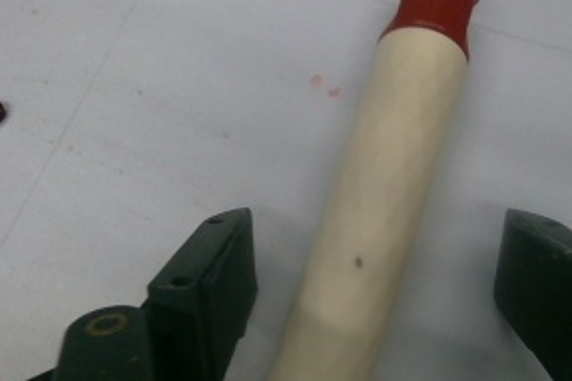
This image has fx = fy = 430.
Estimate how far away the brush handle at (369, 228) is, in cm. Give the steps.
Real size ≈ 2.0 cm
Edges: (325, 215), (411, 242)
Size in pixels = √((411 - 325)² + (242 - 215)²) = 90 px
Distance from the camera = focal length × real size / size in pixels = 430 × 2.0 / 90 = 9.6 cm
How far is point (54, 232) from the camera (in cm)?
11.1
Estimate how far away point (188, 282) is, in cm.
6.6
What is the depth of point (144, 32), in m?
0.127
